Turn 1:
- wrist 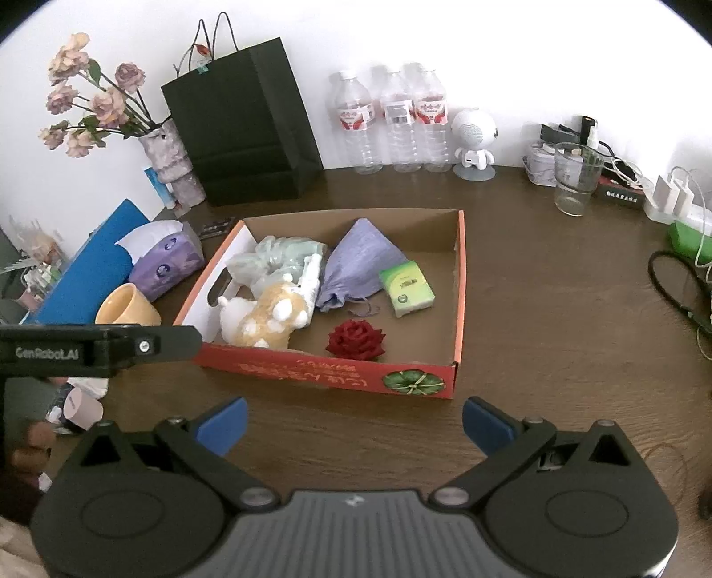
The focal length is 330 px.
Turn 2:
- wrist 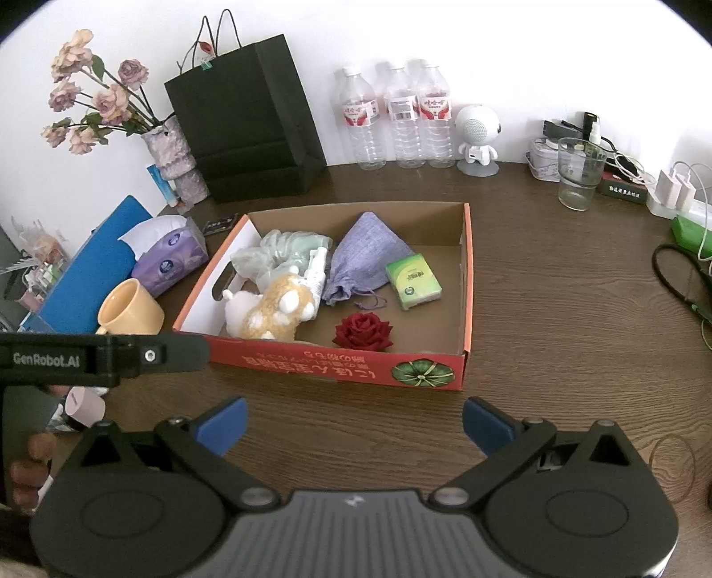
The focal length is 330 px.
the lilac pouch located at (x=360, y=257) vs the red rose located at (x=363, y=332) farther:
The lilac pouch.
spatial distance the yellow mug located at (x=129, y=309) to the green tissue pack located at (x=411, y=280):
0.41 metres.
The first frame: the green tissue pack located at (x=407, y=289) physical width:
0.05 metres.
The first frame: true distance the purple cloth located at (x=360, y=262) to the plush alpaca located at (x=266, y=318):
0.14 metres.
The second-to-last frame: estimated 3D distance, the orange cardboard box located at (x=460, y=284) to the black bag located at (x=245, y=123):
0.50 metres.
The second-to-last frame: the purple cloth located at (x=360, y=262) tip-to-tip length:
0.13 metres.
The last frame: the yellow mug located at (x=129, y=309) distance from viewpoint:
0.41 metres.
